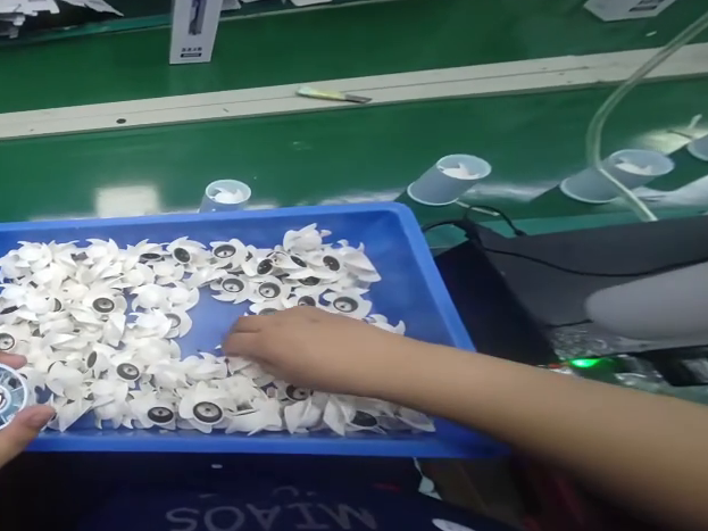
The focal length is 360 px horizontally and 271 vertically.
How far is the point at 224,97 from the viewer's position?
2.062 feet

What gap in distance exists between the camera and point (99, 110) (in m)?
0.54

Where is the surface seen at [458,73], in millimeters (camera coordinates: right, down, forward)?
(124, -378, 806)

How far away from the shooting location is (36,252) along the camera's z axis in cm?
28.7

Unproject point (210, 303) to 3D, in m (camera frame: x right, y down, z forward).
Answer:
(-0.127, 0.050, 0.400)

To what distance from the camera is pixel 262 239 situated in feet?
1.52

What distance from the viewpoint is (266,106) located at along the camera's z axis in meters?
0.66

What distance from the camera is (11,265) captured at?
0.28m

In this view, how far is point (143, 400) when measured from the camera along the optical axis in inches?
11.24

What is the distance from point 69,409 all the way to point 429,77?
82.0 cm

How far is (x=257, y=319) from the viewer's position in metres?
0.32

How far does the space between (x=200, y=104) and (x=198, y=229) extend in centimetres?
37.2

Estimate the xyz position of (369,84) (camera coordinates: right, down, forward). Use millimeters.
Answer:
(12, -365, 735)

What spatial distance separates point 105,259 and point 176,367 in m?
0.17

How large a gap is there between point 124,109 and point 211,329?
19.97 inches

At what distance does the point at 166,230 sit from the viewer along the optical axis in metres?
0.38
